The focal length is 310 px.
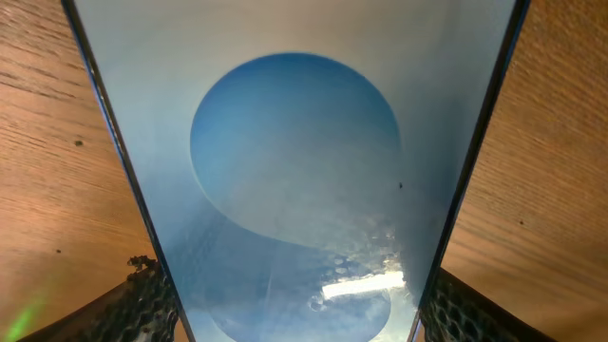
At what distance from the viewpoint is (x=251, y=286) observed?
88mm

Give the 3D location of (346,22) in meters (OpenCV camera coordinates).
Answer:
(0.007, -0.026, 0.054)

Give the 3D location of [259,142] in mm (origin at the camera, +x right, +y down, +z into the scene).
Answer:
(-10, -6, 66)

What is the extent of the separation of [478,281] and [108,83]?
236 millimetres

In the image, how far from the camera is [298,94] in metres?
0.06

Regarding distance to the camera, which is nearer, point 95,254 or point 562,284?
point 95,254

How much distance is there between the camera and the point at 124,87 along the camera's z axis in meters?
0.06

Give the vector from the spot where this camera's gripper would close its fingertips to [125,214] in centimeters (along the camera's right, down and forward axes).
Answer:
(-9.7, -1.0, 7.2)

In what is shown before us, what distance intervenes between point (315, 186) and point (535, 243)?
0.18 m

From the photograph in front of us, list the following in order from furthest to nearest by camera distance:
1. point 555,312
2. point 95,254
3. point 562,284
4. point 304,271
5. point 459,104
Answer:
point 555,312, point 562,284, point 95,254, point 304,271, point 459,104

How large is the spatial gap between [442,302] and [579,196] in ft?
0.44

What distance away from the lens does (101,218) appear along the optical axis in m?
0.17

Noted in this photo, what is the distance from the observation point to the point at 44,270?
0.20 meters

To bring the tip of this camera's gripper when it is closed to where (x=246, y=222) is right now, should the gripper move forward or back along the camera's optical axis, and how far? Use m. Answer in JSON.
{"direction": "back", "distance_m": 0.019}

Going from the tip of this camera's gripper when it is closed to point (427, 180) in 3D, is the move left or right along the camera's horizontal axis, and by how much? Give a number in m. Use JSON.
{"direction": "right", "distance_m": 0.029}

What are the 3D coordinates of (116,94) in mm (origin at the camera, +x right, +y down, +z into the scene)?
(-38, -16, 62)

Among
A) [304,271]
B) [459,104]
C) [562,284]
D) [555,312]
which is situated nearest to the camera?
[459,104]

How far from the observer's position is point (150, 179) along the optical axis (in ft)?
0.23

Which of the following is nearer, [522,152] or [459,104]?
[459,104]

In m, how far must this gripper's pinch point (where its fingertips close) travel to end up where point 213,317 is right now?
0.03

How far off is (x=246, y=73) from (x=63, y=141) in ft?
0.41

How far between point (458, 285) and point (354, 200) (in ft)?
0.12

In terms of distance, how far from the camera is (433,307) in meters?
0.09

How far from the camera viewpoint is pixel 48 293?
21.7 centimetres

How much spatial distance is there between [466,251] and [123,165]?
0.20 meters

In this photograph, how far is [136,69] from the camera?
2.32 inches

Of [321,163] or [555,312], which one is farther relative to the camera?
[555,312]
